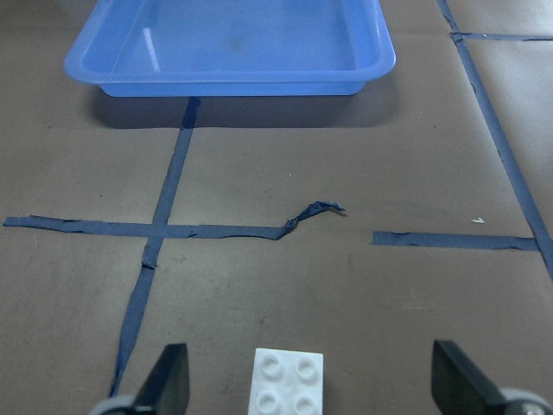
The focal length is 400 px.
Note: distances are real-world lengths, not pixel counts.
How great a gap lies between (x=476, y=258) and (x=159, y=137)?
0.774ft

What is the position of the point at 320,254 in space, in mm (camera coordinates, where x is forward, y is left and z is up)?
(243, -26, -28)

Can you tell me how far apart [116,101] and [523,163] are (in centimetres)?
32.0

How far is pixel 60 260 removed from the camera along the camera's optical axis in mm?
242

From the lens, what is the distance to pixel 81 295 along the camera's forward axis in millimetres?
228

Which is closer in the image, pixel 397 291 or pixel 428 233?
pixel 397 291

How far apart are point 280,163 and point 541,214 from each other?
176mm

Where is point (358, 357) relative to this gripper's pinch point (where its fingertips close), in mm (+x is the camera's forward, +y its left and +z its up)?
(45, -29, -19)

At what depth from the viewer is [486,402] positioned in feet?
0.358

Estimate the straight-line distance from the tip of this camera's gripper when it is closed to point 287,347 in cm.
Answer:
5.2

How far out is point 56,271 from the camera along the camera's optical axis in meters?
0.238

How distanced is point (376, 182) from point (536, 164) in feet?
0.391

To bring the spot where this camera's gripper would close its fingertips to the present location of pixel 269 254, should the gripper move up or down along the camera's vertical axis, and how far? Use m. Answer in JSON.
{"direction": "up", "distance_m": 0.029}

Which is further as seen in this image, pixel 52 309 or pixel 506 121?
pixel 506 121

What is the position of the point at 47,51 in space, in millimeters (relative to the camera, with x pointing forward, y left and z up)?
(386, 223, 151)

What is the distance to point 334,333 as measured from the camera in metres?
0.213

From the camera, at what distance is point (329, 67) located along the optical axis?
1.180 feet

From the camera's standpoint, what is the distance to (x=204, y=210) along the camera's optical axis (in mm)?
264

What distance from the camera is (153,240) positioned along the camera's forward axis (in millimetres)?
250

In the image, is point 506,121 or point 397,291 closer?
point 397,291

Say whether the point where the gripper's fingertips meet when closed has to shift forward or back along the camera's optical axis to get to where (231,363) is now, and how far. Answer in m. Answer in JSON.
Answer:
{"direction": "forward", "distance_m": 0.044}

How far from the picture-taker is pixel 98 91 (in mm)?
344

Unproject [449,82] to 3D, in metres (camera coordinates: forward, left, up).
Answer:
(0.348, -0.149, 0.108)

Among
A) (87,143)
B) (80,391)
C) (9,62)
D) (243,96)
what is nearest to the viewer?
(80,391)

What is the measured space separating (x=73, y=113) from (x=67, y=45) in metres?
0.113

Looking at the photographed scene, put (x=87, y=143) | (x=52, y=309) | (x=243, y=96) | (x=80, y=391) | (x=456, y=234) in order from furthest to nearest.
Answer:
(x=243, y=96), (x=87, y=143), (x=456, y=234), (x=52, y=309), (x=80, y=391)

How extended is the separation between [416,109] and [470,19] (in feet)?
0.563
